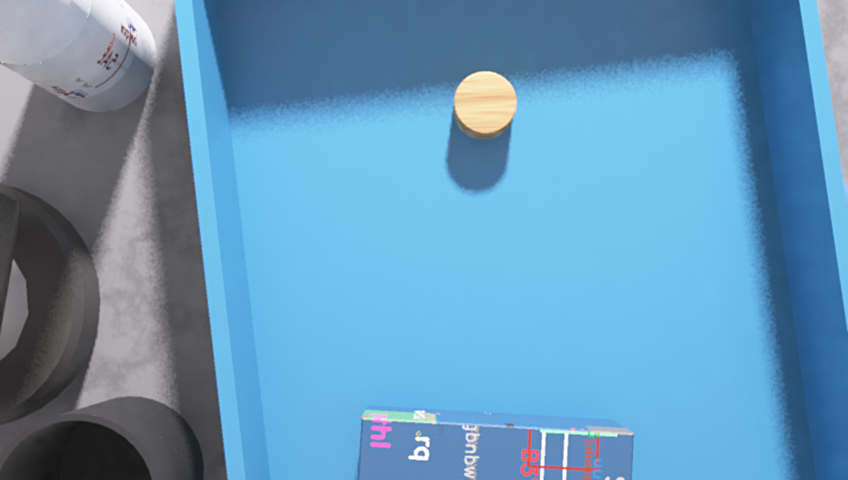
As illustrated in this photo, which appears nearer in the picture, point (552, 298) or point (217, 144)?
point (217, 144)

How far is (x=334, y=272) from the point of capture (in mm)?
577

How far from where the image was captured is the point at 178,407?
22.68 inches

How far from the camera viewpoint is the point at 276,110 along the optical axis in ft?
1.911

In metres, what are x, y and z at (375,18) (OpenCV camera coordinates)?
(-0.026, -0.119, 0.585)

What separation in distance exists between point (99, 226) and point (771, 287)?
359mm

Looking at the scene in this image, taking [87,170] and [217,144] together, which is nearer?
[217,144]

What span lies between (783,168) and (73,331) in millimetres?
371

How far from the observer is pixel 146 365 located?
0.577 meters

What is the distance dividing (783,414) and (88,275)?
1.211 feet

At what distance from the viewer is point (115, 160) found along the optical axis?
584mm

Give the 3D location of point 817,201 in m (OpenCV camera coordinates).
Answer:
(0.188, -0.018, 0.521)

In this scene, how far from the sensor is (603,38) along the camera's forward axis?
58.5 cm

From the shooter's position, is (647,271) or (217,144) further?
(647,271)

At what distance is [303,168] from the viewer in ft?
1.904

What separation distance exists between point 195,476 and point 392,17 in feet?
0.857

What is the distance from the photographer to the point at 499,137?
22.89 inches
